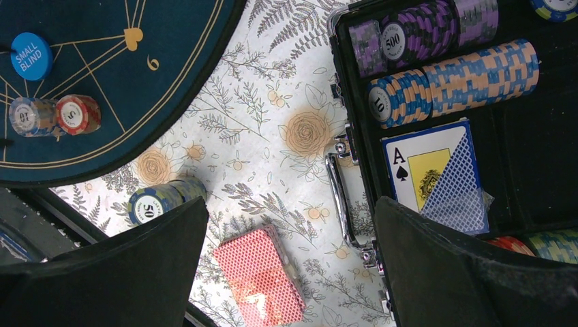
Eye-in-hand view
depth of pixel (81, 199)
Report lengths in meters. 0.345 m
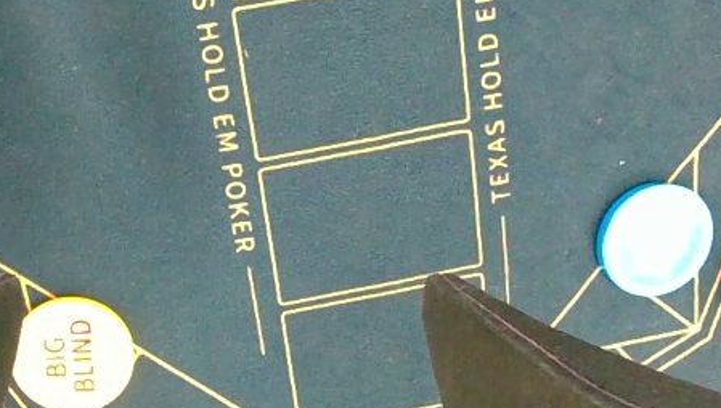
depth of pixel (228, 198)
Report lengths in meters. 0.273 m
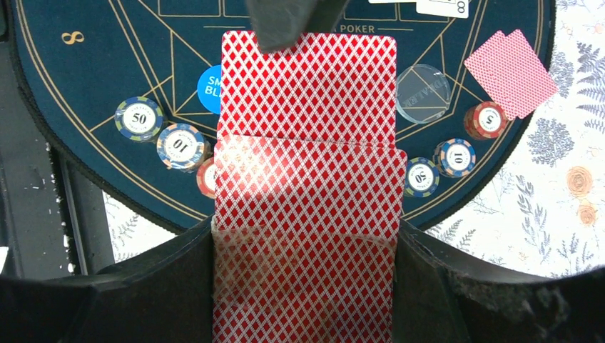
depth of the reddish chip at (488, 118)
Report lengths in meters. 0.330 m
